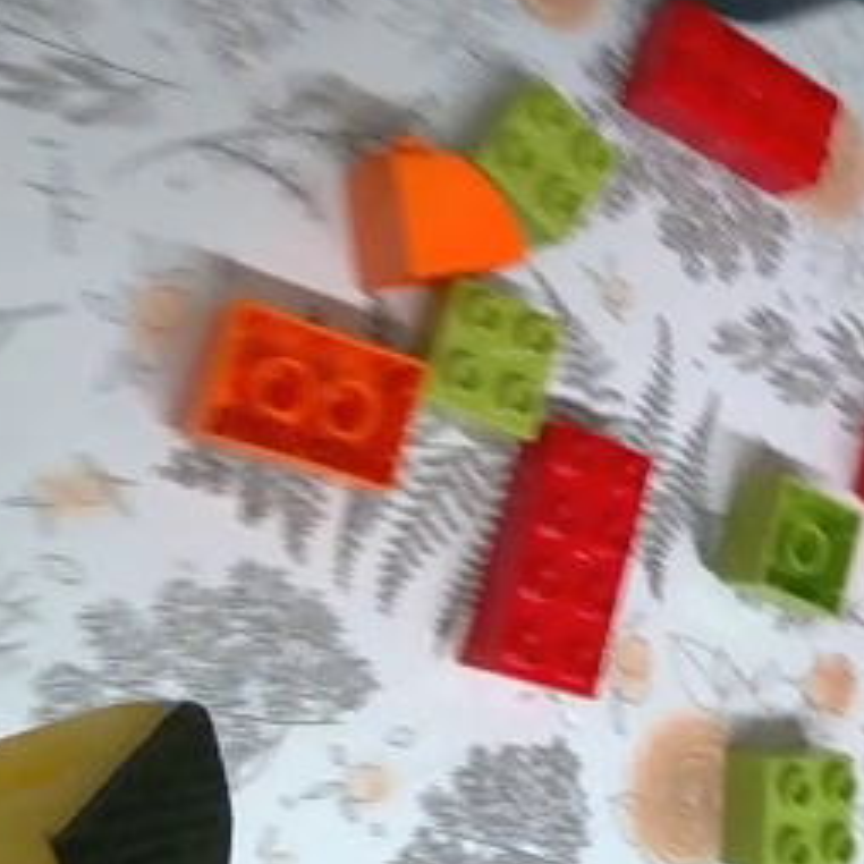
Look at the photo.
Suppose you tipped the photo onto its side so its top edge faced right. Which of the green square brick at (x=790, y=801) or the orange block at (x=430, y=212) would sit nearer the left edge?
The green square brick
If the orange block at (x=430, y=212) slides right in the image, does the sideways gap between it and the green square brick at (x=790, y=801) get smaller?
Yes
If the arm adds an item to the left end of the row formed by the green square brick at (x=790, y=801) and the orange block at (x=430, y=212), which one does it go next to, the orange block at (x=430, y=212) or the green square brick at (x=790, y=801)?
The orange block
